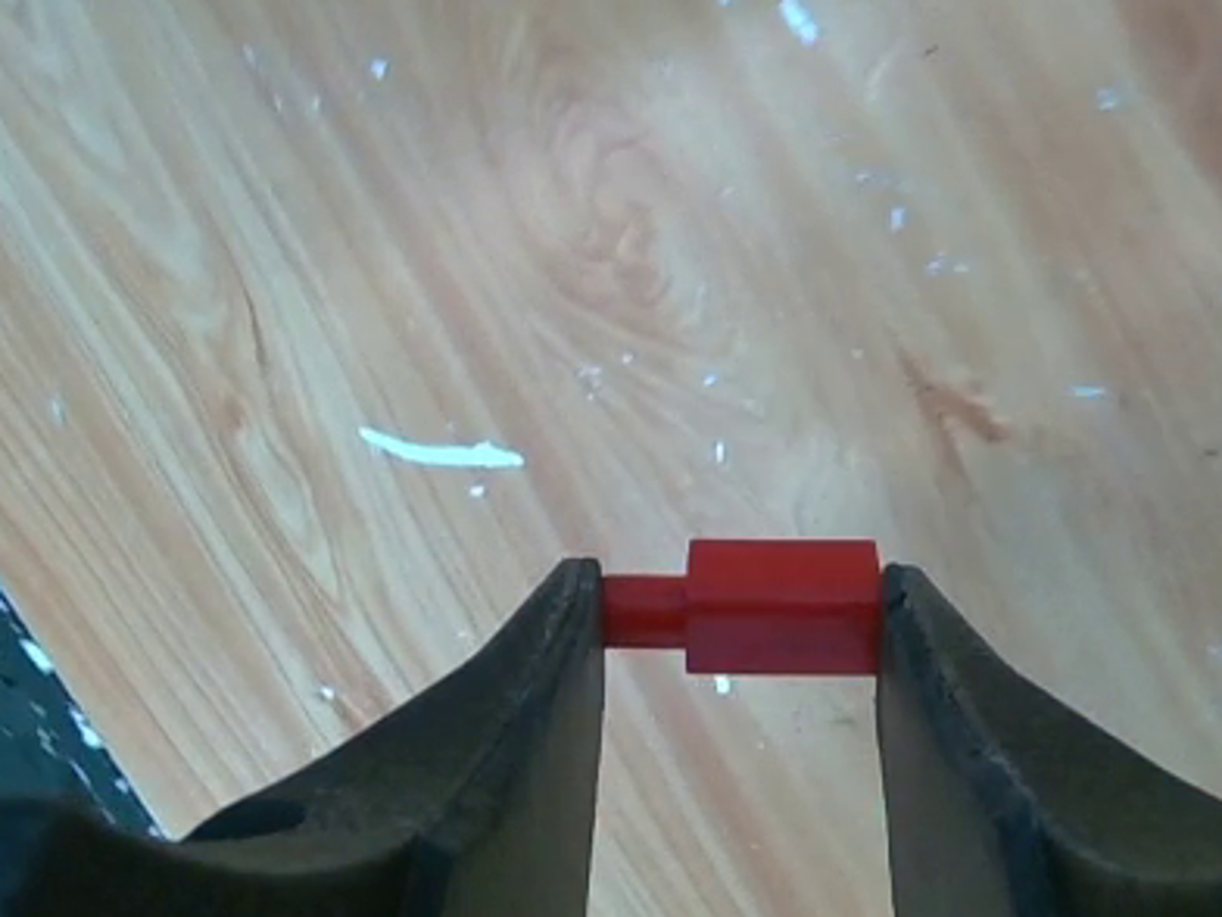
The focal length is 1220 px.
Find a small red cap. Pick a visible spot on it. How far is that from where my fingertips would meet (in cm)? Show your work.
Where the fingertips would meet: at (702, 589), depth ≈ 14.9 cm
Small red cap: at (787, 606), depth ≈ 14.2 cm
Ahead = object depth - fingertip depth = 14.2 - 14.9 = -0.7 cm
Right of the fingertips ≈ 1.0 cm
Down from the fingertips ≈ 0.1 cm
Total distance = sqrt(ahead^2 + right^2 + down^2) = sqrt((-0.7)^2 + 1.0^2 + 0.1^2) = 1.2 cm
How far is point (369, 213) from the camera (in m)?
0.231
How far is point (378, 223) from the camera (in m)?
0.231
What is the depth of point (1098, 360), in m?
0.214
